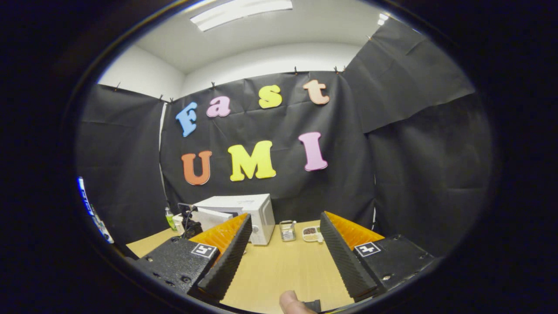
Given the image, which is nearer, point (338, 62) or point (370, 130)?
point (370, 130)

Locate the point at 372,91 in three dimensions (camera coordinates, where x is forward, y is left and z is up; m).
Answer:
(0.697, -0.635, 0.537)

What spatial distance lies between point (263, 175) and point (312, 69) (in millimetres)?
1228

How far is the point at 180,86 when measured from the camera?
4.416 ft

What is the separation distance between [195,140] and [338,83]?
1.370 meters

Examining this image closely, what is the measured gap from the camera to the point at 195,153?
40.59 inches

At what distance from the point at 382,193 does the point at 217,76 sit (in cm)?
219.5

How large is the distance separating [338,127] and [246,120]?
0.728 meters

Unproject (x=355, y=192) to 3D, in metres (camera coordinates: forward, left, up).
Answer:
(0.919, -0.557, -0.275)

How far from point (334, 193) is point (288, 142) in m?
0.546

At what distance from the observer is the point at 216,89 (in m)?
1.091

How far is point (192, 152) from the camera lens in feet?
3.373

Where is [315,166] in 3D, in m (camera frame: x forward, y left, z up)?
(0.984, -0.250, -0.051)

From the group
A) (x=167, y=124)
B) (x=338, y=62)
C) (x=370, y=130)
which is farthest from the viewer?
(x=338, y=62)

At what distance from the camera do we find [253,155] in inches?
41.08

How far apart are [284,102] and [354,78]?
2.148 ft

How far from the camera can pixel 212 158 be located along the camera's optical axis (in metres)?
1.041

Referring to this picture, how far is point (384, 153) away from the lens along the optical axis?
74.1 centimetres

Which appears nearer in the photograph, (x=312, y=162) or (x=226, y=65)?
(x=312, y=162)

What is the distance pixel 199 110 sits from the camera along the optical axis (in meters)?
1.058

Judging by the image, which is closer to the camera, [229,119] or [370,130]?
[370,130]

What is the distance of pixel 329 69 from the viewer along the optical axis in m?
1.089

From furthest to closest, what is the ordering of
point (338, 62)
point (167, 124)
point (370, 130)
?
point (338, 62) > point (167, 124) > point (370, 130)
